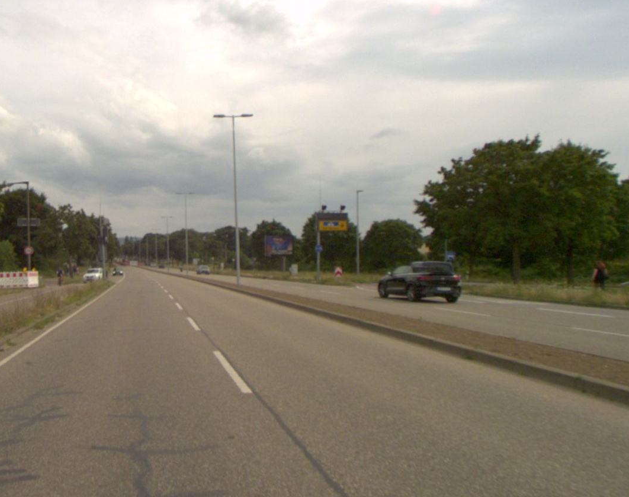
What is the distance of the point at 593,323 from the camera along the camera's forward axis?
738 inches

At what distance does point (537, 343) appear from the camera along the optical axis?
13.0 metres

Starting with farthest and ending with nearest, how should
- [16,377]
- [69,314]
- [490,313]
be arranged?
[490,313], [69,314], [16,377]

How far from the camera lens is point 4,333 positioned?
970 centimetres

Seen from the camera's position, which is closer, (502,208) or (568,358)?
(568,358)

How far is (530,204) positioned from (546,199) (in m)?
10.0

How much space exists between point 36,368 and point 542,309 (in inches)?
843

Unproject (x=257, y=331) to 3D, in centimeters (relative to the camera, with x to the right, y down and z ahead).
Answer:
(-153, 203, 1336)

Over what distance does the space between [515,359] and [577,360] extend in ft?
5.62

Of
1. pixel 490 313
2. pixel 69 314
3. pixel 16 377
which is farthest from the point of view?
pixel 490 313

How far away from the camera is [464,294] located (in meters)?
21.5

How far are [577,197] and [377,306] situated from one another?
29731mm

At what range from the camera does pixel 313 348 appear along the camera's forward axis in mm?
10918

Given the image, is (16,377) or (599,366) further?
(599,366)

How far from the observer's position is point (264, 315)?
17.4m

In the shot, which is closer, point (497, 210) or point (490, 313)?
point (490, 313)

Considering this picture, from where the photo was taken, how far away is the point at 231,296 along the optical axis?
89.3 ft

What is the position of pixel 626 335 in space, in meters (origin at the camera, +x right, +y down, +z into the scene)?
(6.87, 2.09, 15.53)

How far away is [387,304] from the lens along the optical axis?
23996 millimetres

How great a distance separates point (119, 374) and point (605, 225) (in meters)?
48.1

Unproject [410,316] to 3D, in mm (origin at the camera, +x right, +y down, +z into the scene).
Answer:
(2610, 2143, 18357)

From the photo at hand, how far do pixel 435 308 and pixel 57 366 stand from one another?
1591 cm

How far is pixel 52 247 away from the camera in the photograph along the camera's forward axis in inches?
2607
